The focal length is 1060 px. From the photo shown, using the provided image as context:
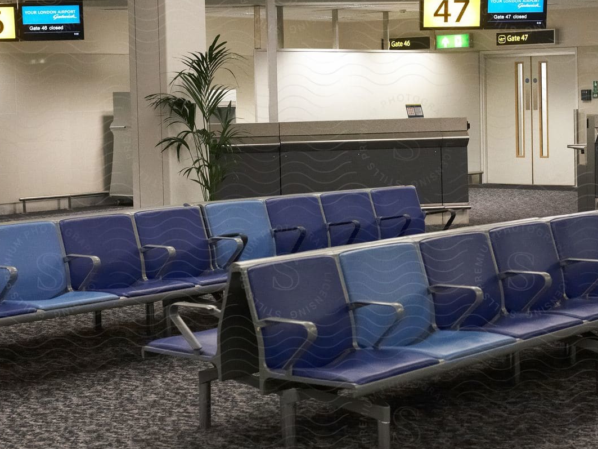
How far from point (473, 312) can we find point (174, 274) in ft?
7.47

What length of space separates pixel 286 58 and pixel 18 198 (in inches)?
163

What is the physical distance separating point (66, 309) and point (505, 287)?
89.8 inches

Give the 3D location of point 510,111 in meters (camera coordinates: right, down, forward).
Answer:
(3.47, -1.85, 17.21)

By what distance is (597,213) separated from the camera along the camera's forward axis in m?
5.65

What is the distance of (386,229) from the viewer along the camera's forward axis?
26.1 ft

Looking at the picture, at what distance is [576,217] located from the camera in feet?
18.1

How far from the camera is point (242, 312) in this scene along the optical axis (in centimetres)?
434

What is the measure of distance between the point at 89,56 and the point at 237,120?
2.47 m

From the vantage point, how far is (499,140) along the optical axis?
17.4 meters

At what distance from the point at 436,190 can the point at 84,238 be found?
628 cm

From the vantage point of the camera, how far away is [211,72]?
9.69 m

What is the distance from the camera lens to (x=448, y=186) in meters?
11.8

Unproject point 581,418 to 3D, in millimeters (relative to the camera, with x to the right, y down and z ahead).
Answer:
(1237, 850, 4607)

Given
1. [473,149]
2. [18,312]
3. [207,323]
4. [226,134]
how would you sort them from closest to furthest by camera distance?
[18,312], [207,323], [226,134], [473,149]

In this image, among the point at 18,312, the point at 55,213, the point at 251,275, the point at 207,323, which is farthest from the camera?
the point at 55,213

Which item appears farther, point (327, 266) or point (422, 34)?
point (422, 34)

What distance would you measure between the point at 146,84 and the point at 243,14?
734cm

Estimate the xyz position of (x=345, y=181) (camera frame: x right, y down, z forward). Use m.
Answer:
(0.51, -0.47, 11.58)

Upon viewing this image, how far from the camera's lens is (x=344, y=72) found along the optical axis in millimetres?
15145

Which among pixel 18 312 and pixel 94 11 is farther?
pixel 94 11

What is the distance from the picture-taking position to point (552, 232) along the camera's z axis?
17.6 ft

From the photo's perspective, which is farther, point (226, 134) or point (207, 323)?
point (226, 134)
